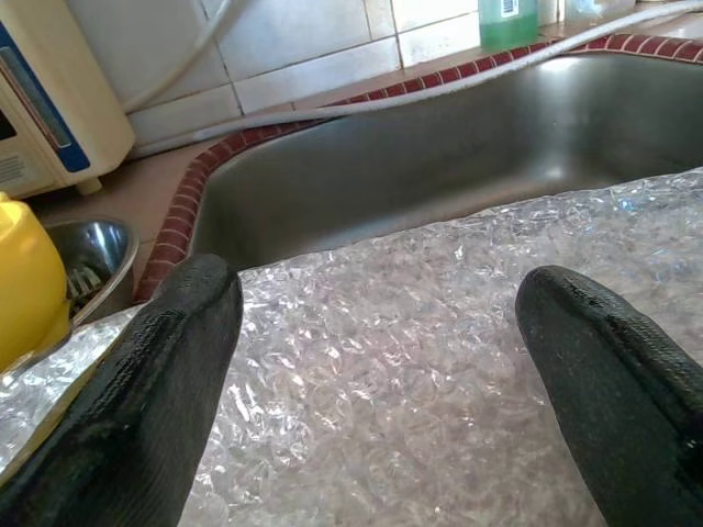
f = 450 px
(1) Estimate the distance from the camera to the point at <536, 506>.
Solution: 3.2 inches
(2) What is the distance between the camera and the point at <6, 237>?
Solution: 6.7 inches
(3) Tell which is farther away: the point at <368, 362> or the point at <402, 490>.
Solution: the point at <368, 362>
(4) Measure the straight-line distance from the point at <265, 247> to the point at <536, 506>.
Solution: 15.3 inches
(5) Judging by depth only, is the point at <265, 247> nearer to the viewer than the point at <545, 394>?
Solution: no
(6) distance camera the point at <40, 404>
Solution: 4.6 inches
